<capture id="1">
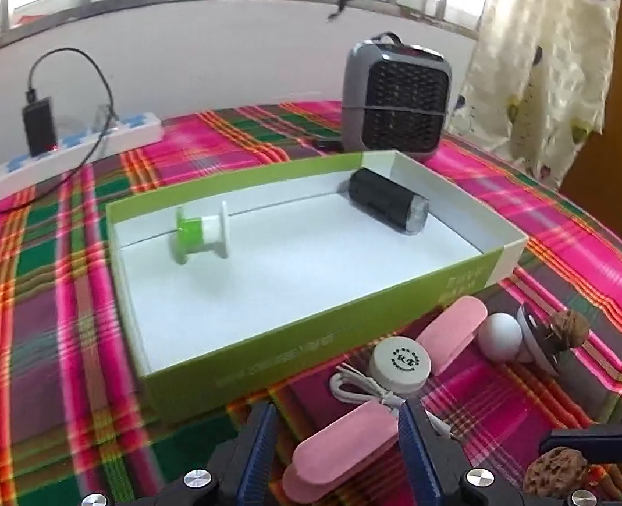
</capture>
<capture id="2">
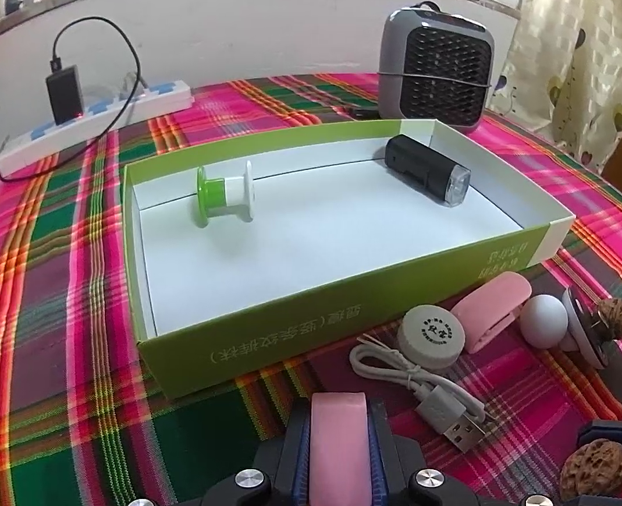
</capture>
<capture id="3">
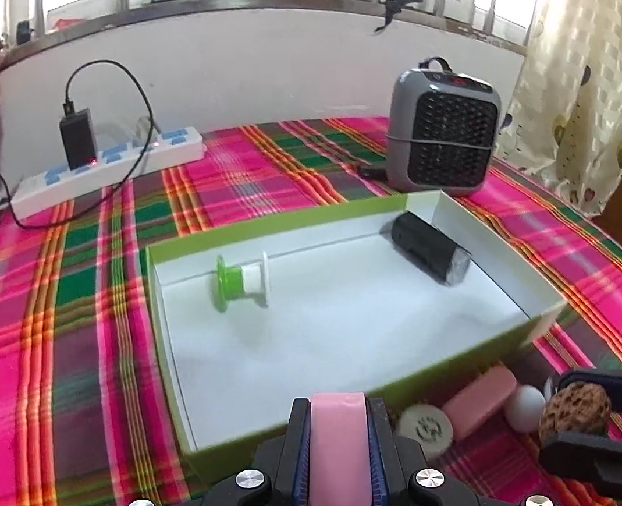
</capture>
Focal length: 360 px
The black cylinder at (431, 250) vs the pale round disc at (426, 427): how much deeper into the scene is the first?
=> 0.104 m
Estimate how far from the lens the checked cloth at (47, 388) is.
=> 0.164 m
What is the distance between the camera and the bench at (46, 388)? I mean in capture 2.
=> 0.120 m
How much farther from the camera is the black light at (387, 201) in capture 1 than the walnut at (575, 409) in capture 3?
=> 0.169 m
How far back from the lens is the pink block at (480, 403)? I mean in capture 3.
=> 0.149 m
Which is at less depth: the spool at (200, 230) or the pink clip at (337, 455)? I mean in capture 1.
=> The pink clip
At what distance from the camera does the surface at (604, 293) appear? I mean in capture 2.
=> 0.180 m
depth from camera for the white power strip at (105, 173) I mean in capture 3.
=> 0.363 m
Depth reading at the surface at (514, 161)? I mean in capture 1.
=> 0.815 m
